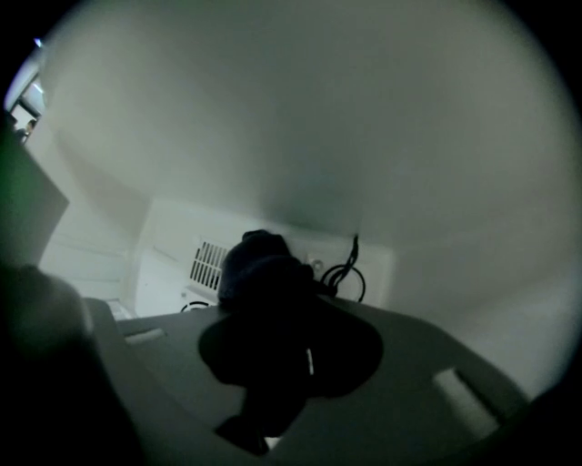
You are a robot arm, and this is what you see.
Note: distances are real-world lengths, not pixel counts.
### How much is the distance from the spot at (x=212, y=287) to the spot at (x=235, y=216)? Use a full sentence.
From the spot at (x=212, y=287) to the spot at (x=235, y=216) it is 80 millimeters.

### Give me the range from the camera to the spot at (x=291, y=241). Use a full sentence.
The distance between the lens and the spot at (x=291, y=241) is 133 millimeters.

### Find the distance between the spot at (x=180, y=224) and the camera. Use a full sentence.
Measured from the camera, the spot at (x=180, y=224) is 143 millimeters away.

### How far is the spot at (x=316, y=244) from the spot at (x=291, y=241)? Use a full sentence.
The straight-line distance between the spot at (x=316, y=244) and the spot at (x=291, y=241) is 24 millimeters.

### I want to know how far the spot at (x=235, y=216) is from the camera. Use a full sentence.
The depth of the spot at (x=235, y=216) is 140 millimeters.

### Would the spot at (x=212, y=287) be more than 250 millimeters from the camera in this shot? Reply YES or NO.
NO.

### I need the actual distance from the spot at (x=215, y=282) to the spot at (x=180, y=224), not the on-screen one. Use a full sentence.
The spot at (x=215, y=282) and the spot at (x=180, y=224) are 87 millimeters apart.

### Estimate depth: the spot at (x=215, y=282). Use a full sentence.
The spot at (x=215, y=282) appears at a camera distance of 126 millimeters.

